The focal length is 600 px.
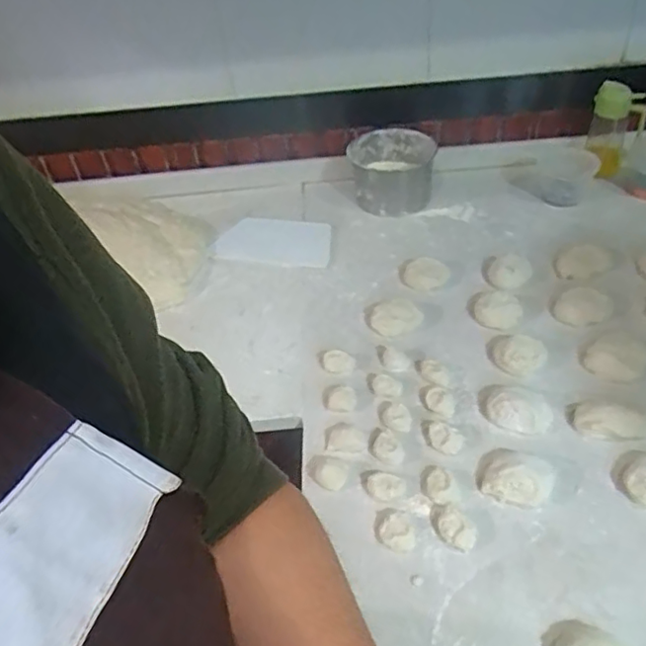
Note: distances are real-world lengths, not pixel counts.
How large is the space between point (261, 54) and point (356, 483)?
847 mm

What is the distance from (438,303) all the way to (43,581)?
901mm

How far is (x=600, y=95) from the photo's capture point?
1152mm

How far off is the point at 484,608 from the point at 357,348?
0.43 m

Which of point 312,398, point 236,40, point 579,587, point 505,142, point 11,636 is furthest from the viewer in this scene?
point 505,142

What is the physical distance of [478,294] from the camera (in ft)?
3.26

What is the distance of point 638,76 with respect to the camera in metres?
1.30

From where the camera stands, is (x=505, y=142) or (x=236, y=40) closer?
(x=236, y=40)

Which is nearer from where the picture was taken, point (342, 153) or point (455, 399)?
point (455, 399)

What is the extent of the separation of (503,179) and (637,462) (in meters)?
0.76

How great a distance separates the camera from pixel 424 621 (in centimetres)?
62.8

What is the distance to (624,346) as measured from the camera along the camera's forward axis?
87.1 cm

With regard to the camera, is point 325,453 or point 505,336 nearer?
point 325,453

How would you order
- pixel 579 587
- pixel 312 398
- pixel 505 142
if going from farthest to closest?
1. pixel 505 142
2. pixel 312 398
3. pixel 579 587

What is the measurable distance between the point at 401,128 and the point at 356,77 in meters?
0.15

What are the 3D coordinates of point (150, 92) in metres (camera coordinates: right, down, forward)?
(-0.336, -0.451, 1.199)

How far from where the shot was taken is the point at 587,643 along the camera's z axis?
55.7cm

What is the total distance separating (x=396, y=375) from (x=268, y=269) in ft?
1.19

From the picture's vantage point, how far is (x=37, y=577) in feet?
0.50

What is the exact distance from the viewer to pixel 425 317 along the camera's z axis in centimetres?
99.9

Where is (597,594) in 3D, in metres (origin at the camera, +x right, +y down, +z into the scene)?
(0.296, 0.293, 0.622)

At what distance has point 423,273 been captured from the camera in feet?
3.39

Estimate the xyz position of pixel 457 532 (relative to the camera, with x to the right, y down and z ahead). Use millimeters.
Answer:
(154, 240, 669)
